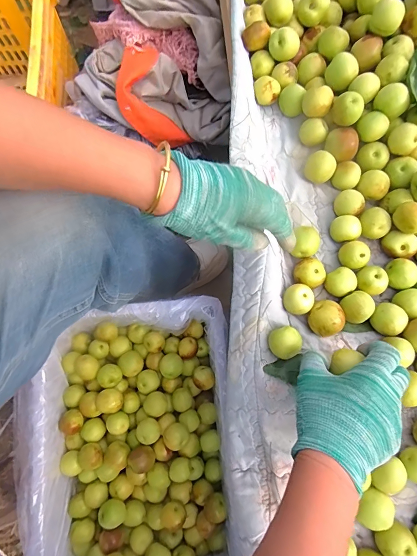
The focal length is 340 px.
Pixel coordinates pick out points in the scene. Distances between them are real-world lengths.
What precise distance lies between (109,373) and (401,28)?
607mm

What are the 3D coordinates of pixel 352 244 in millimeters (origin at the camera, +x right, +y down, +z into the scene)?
(169, -39, 396)

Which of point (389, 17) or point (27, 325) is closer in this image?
point (27, 325)

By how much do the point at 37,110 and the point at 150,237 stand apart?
25.3cm

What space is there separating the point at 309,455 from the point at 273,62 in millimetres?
456

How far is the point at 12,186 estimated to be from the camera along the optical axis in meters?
0.246

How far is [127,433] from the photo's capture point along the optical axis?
542mm

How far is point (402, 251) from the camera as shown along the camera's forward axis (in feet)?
1.305

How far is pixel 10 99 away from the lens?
0.203 metres

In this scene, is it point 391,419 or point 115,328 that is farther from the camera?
point 115,328

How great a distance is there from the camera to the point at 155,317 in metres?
0.518

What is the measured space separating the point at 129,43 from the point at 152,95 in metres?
0.086

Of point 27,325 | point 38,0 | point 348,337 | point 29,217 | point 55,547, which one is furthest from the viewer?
point 38,0

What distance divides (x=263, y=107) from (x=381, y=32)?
0.524 feet

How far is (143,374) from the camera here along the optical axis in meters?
0.552

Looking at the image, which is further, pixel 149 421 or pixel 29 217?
pixel 149 421

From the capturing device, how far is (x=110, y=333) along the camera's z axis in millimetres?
553

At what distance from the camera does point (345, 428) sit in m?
0.270

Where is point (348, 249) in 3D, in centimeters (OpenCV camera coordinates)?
(16.5, -3.4, 39.7)

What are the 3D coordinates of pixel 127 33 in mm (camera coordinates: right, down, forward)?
(-127, -382, 527)

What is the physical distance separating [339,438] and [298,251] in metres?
0.202

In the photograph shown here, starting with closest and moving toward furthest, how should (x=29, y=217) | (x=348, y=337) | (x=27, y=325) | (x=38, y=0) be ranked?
1. (x=29, y=217)
2. (x=27, y=325)
3. (x=348, y=337)
4. (x=38, y=0)

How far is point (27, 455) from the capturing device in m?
0.465
